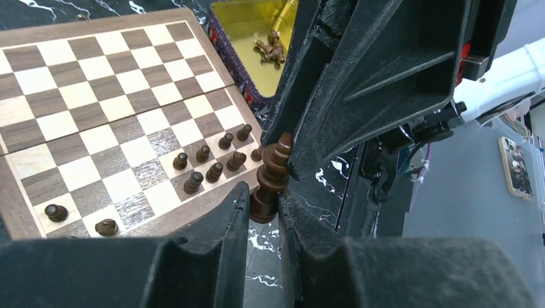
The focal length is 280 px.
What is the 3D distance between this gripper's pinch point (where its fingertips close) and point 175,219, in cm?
19.2

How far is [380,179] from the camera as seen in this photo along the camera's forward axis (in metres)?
0.466

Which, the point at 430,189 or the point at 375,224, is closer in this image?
the point at 375,224

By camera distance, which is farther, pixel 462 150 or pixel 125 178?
pixel 462 150

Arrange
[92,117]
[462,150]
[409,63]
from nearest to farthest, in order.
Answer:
[409,63] → [92,117] → [462,150]

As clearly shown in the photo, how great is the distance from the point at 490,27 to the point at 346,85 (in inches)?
2.50

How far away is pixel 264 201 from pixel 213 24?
0.352 m

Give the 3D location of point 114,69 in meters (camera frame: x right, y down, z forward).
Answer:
(-0.188, -0.107, 0.337)

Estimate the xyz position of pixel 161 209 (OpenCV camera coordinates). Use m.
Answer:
(-0.116, 0.058, 0.304)

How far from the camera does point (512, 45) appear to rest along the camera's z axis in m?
0.560

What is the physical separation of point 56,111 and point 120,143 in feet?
0.237

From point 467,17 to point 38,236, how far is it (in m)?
0.349

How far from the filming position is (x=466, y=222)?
53.0 cm

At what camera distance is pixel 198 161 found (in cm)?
33.8

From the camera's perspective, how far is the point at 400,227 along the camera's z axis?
1.507ft

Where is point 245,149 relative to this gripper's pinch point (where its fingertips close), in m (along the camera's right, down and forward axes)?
(-0.027, -0.027, 0.220)

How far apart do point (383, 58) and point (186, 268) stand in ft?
0.357

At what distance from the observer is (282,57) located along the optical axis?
18.98 inches

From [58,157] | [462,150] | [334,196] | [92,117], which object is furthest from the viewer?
[462,150]

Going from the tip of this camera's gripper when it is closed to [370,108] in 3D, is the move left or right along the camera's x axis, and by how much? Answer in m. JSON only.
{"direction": "right", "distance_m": 0.047}

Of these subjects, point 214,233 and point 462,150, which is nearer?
point 214,233

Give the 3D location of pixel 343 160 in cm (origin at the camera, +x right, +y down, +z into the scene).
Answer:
(12.7, 0.6, 46.3)

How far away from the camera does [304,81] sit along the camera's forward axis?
11.9cm

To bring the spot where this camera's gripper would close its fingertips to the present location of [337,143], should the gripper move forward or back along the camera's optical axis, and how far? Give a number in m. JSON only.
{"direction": "back", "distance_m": 0.030}

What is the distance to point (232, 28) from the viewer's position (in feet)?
1.520

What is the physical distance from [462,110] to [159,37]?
42.6 centimetres

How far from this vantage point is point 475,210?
555 millimetres
